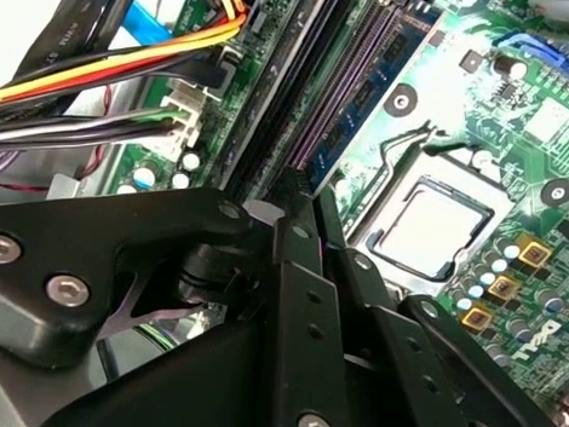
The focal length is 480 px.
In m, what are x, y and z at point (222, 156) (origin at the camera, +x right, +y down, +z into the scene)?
(-0.022, -0.020, 0.169)

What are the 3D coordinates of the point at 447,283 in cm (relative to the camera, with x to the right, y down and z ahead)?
(6.8, 3.0, 20.3)

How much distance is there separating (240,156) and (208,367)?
0.331 ft

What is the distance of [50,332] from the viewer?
0.218 feet

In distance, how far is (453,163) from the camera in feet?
0.59

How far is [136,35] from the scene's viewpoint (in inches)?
4.87

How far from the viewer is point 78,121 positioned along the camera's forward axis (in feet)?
0.41

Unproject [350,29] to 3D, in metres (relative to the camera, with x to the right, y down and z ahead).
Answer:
(0.021, -0.059, 0.158)

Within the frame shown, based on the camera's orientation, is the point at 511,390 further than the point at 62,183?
No

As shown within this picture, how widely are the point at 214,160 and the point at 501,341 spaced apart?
15.8 centimetres

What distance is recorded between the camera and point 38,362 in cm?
6.9

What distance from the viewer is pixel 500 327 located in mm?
221

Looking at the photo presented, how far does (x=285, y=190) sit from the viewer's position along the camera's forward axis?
0.517ft

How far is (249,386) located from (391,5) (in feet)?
0.42

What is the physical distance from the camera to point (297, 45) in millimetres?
148

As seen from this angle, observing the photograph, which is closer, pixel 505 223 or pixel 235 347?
pixel 235 347

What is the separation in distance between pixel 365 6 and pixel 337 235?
2.87 inches

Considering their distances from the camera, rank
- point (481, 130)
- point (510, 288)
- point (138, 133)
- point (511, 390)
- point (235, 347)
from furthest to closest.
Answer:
point (510, 288) → point (481, 130) → point (138, 133) → point (511, 390) → point (235, 347)

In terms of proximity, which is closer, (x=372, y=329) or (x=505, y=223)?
(x=372, y=329)

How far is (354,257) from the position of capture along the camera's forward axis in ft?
0.43

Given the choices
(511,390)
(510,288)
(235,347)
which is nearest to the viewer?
(235,347)

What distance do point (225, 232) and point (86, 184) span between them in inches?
4.27

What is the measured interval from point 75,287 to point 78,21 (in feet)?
0.21
